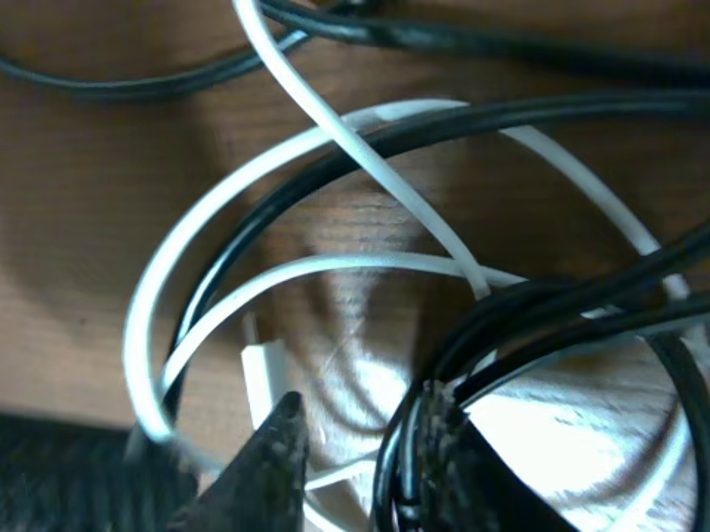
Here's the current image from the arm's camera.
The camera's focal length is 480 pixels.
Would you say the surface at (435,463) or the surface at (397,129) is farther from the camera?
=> The surface at (397,129).
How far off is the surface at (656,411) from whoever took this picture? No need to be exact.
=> Roughly 95 mm.
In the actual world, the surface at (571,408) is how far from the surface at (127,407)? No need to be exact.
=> Roughly 131 mm.
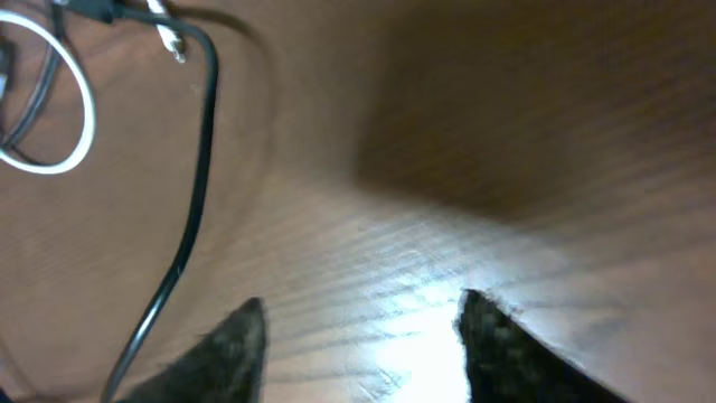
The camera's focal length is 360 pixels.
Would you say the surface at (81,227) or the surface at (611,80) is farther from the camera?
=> The surface at (81,227).
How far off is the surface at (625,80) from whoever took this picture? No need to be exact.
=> Roughly 122 mm.
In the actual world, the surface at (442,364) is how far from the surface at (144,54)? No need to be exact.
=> Roughly 196 mm.
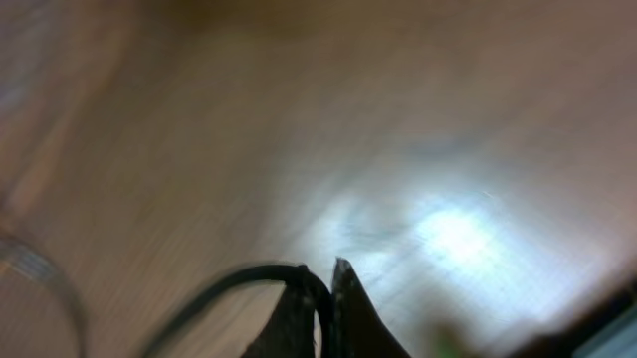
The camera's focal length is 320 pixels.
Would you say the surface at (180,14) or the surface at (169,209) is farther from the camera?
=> The surface at (169,209).
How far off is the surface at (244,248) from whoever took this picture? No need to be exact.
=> Roughly 241 mm.
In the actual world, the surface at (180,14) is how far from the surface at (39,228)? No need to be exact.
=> Roughly 198 mm.
